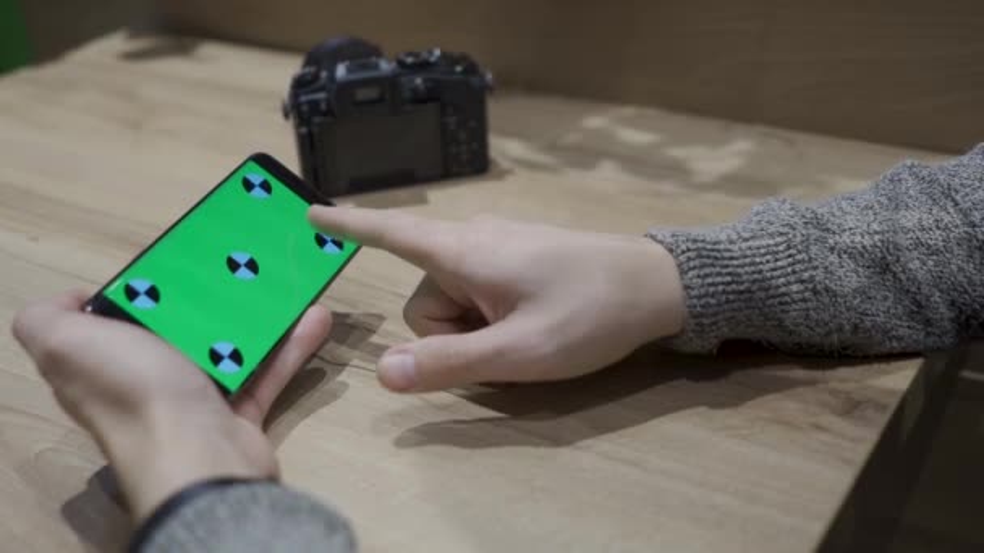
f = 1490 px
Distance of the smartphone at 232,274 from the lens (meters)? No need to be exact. Around 0.74m.
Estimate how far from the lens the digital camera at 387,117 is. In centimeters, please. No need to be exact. Estimated at 93cm.
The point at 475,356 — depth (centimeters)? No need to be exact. That's 71cm.
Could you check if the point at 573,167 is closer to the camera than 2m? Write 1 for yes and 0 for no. 1
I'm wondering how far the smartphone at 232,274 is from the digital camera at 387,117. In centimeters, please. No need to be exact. Close to 22cm.
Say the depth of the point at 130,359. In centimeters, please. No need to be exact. Maybe 66cm.
